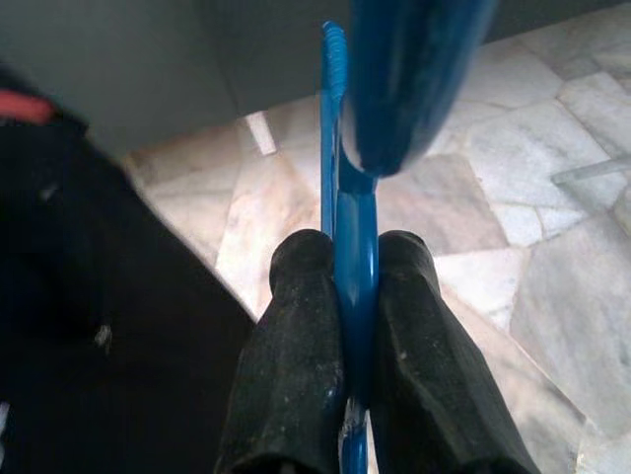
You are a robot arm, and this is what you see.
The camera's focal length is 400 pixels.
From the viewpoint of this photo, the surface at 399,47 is 0.052 metres away.
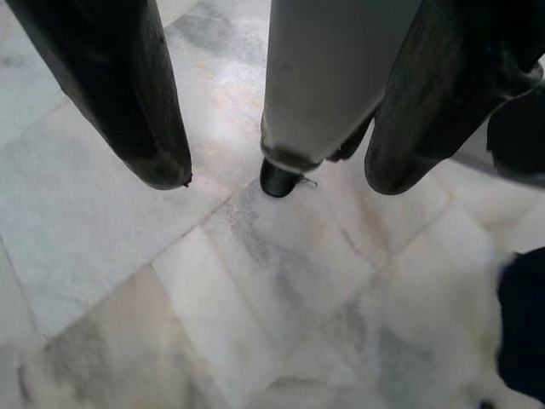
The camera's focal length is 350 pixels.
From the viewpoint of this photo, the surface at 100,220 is 0.605 metres away.
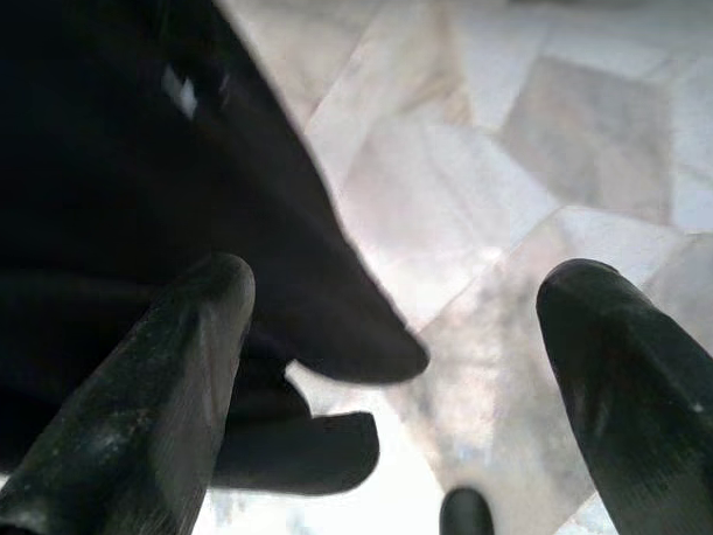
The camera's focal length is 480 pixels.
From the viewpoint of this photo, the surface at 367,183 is 0.820 metres away.
